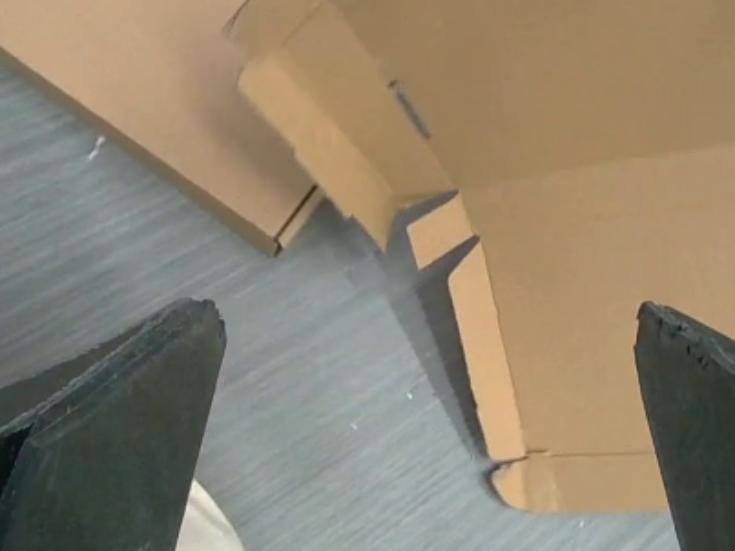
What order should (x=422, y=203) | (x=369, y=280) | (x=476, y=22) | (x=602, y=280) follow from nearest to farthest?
(x=476, y=22) < (x=602, y=280) < (x=422, y=203) < (x=369, y=280)

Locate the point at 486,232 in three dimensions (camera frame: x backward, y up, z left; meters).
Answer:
(-0.373, 0.023, -0.063)

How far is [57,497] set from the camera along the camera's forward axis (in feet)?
0.299

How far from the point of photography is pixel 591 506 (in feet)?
1.278

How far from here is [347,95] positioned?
1.006ft

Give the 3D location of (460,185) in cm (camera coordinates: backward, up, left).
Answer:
(-35.6, 4.5, -4.7)

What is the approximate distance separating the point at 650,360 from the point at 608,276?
0.225 meters

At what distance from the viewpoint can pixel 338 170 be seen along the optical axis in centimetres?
32.6

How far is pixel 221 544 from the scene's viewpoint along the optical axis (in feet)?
1.090

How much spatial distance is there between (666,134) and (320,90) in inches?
6.01

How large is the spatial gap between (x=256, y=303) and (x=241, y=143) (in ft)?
0.278

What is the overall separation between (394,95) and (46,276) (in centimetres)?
19.8

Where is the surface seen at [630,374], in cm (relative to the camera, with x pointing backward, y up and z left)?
(-36.4, -5.2, -13.7)

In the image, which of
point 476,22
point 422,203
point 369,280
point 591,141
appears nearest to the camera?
point 476,22

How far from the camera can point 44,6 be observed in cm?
36.5

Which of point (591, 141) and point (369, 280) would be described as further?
point (369, 280)

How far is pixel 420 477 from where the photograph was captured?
392 millimetres

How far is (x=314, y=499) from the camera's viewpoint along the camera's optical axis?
0.378m

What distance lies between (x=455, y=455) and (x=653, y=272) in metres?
0.148

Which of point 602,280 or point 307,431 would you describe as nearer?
point 602,280

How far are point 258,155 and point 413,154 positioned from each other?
86mm

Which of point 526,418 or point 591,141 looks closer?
point 591,141

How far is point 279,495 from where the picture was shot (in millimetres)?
375
